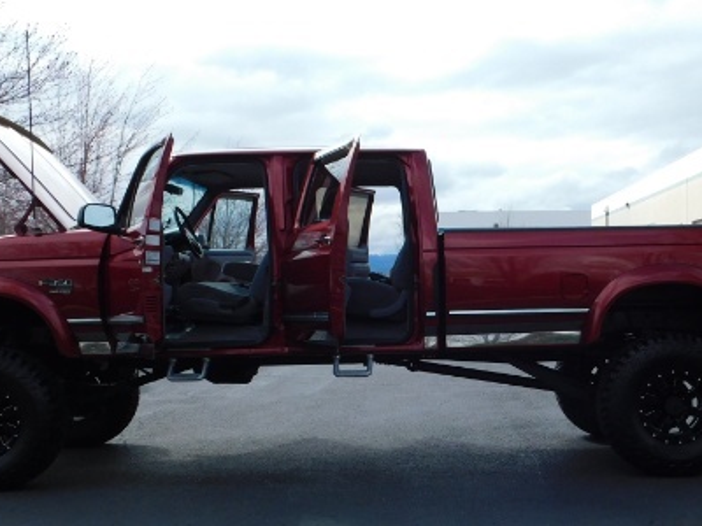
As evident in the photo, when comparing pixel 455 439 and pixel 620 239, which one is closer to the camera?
pixel 620 239

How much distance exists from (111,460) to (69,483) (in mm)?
865

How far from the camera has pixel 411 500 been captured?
6.43 m

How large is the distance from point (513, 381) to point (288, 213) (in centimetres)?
189

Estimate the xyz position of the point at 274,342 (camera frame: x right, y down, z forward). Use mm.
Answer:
(-492, 516, 7090)

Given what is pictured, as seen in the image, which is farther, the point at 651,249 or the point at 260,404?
the point at 260,404

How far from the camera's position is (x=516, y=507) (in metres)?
6.17

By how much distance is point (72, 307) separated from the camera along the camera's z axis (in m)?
6.97

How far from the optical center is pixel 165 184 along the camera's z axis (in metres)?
7.26

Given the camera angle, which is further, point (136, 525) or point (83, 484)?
point (83, 484)

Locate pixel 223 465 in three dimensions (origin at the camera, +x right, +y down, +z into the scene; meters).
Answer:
(-0.90, 1.44, 7.78)

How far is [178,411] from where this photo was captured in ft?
36.4

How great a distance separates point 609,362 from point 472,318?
94 cm

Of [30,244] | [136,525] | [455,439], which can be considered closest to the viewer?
[136,525]

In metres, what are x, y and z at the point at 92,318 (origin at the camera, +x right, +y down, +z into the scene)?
(-1.63, 0.35, 6.98)

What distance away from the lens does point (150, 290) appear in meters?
6.85

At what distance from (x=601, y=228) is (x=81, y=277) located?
329cm

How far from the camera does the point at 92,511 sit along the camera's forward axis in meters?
6.34

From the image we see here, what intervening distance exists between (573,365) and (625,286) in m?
1.16

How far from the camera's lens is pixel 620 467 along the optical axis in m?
7.39

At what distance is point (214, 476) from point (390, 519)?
1.82 m

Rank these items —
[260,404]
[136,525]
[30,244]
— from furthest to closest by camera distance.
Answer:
1. [260,404]
2. [30,244]
3. [136,525]

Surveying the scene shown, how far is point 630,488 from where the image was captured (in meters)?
6.66
